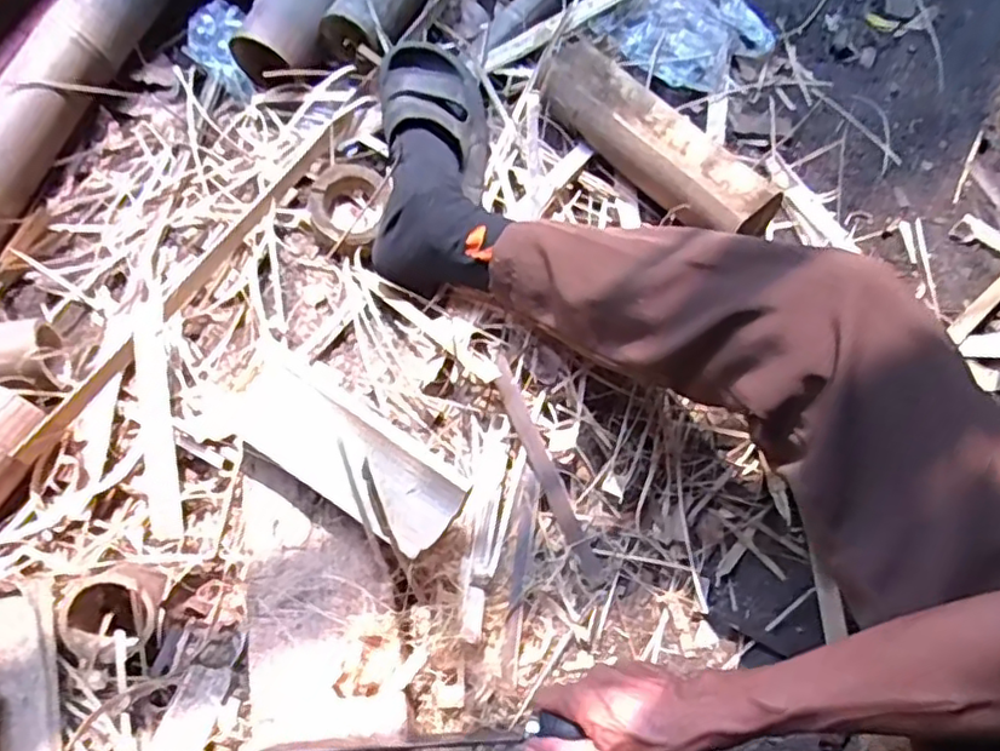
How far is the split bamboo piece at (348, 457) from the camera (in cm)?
62.0
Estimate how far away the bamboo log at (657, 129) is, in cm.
77.3
